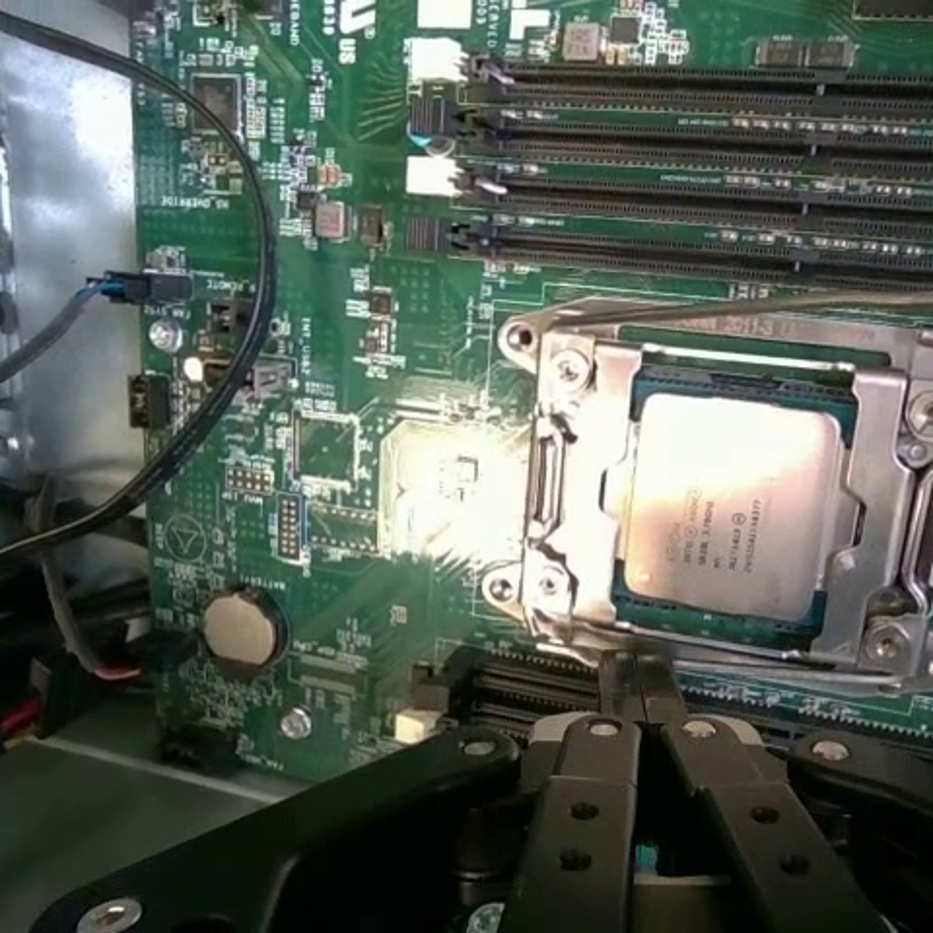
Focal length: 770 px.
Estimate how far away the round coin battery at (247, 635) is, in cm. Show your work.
Real size ≈ 2.2 cm
Opposite edges: (217, 595), (270, 665)
Apparent size = √((270 - 217)² + (665 - 595)²) = 88 px
Distance = focal length × real size / apparent size = 770 × 2.2 / 88 = 19.3 cm
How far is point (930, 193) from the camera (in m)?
0.137
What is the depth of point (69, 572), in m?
0.225
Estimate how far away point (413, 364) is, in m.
0.168
